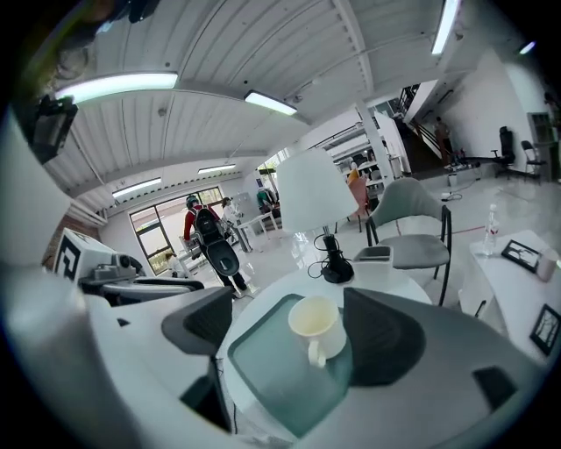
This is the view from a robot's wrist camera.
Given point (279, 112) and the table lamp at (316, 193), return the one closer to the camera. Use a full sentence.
Comparing point (279, 112) with the table lamp at (316, 193), the nearer to the camera is the table lamp at (316, 193).

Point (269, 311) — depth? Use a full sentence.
The distance from the camera to point (269, 311) is 0.33 m.

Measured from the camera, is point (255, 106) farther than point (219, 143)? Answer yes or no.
no

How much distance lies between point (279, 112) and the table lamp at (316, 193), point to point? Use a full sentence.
The table lamp at (316, 193) lies at a distance from point (279, 112) of about 3.32 m.

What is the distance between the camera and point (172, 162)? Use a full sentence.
In camera coordinates, point (172, 162) has a depth of 2.32 m.

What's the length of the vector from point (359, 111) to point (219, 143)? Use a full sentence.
The real-world distance between point (359, 111) and point (219, 143) is approximately 3.51 m.

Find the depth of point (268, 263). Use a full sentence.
Point (268, 263) is at a depth of 2.32 m.

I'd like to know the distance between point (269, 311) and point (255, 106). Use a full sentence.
As the crow flies, point (269, 311) to point (255, 106) is 3.11 m.

